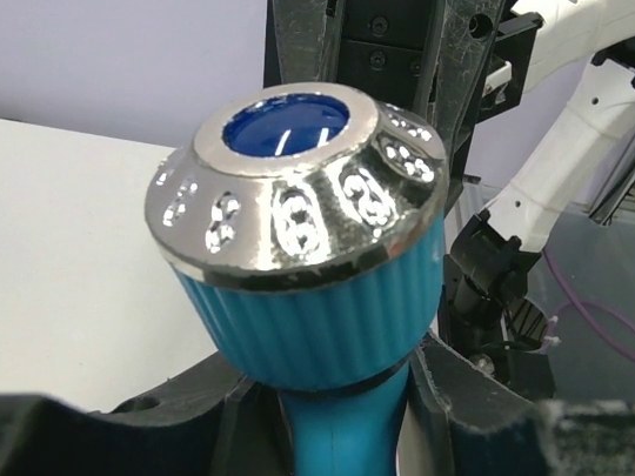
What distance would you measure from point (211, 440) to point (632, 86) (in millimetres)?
492

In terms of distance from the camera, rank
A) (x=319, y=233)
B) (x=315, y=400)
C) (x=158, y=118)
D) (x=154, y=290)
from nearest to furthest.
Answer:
(x=319, y=233), (x=315, y=400), (x=154, y=290), (x=158, y=118)

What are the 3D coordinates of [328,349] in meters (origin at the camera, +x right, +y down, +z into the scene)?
(0.002, 0.016, 0.074)

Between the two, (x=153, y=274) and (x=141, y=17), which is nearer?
(x=153, y=274)

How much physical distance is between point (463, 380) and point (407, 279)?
0.94 inches

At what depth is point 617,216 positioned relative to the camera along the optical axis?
82.8cm

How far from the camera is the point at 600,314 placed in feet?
2.160

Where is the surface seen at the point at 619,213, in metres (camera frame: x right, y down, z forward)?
(0.523, -0.043, 0.836)

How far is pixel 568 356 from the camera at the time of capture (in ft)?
1.971

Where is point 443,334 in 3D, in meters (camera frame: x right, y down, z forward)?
(0.155, 0.118, 0.611)

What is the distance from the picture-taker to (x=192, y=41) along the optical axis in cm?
75.9

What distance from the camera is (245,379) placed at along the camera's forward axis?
3.43 inches

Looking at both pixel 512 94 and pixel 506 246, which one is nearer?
pixel 512 94

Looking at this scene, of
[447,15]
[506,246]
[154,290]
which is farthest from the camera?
[154,290]

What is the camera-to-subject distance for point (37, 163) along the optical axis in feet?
2.483

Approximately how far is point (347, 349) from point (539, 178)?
1.555ft

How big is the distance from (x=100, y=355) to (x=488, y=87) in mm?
459

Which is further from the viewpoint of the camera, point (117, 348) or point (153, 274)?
point (153, 274)

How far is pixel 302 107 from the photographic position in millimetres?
83

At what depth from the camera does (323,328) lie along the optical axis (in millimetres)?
71

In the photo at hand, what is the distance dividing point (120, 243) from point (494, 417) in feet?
2.147

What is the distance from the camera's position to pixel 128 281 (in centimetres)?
61.7
